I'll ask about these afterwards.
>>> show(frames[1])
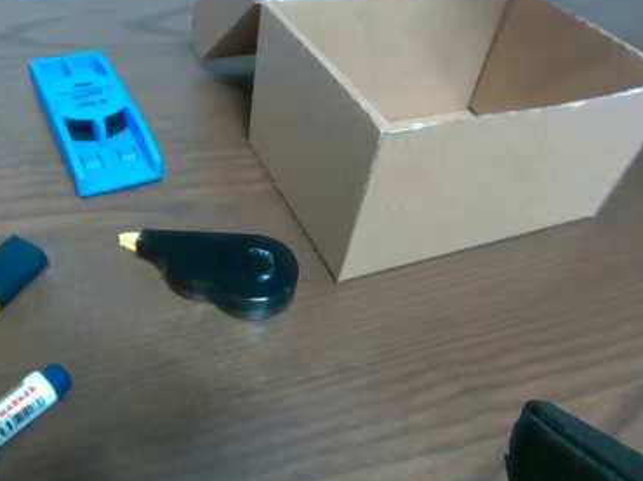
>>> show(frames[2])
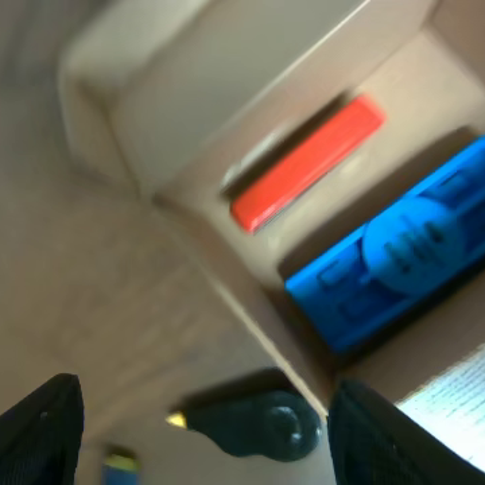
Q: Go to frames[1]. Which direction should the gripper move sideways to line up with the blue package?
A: left
